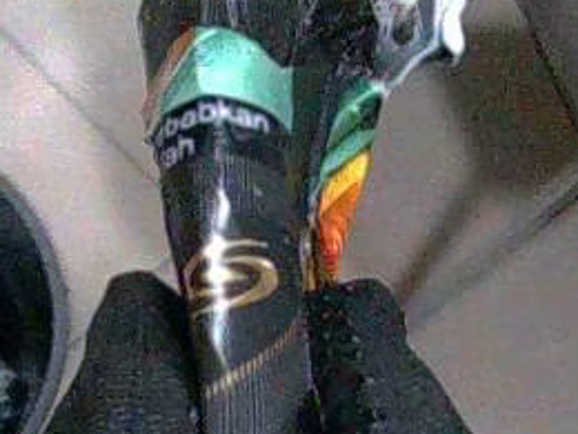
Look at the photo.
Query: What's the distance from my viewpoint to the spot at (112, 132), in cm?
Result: 82.9 centimeters
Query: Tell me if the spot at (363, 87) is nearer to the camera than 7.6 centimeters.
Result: no
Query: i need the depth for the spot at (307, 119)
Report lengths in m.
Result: 0.105 meters
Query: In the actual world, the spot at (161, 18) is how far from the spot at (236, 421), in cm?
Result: 4.8 centimeters
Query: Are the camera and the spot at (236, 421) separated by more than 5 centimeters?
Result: yes
